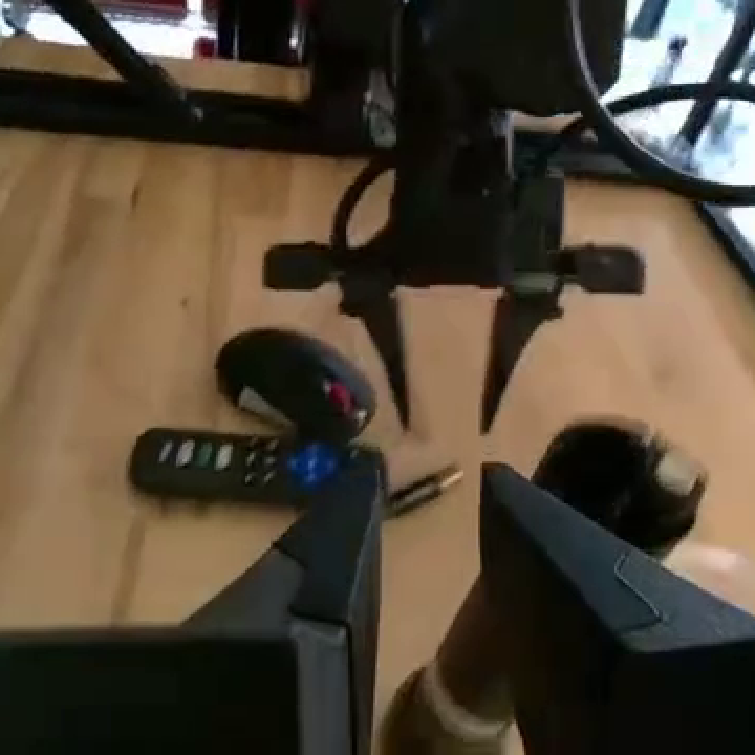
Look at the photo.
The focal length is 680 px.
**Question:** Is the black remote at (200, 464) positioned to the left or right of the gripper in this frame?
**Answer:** Left.

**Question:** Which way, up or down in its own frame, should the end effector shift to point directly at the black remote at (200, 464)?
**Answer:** Down.

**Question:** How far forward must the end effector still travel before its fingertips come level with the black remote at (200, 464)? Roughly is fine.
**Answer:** 0.23 meters.

